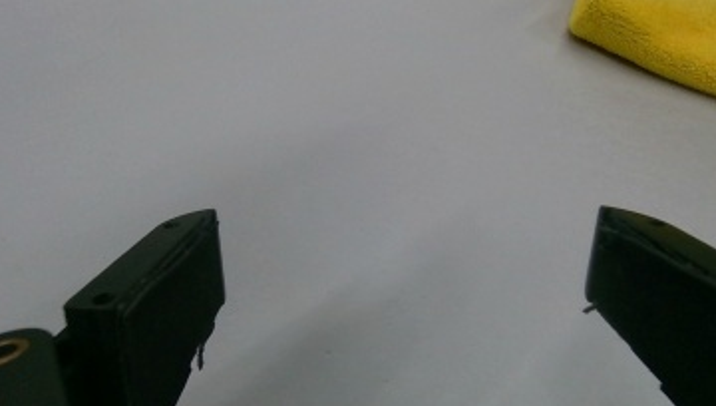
I want to know how far the surface at column 649, row 94 is from the camera. Round it. Depth: 0.22 metres.
how far away is the cloth at column 691, row 24 from the camera in this shot
Round it. I'd estimate 0.23 metres.
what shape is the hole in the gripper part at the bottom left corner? round, like a ring
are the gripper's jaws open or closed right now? the jaws are open, with a wide gap between them.
farther from camera: the surface at column 534, row 16 or the surface at column 84, row 186? That would be the surface at column 534, row 16.
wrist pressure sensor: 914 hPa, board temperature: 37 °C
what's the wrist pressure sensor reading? it's reading 914 hPa.
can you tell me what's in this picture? two dark gripper fingers reach in over a plain pale grey surface, with part of a fuzzy yellow cloth in the top right corner.
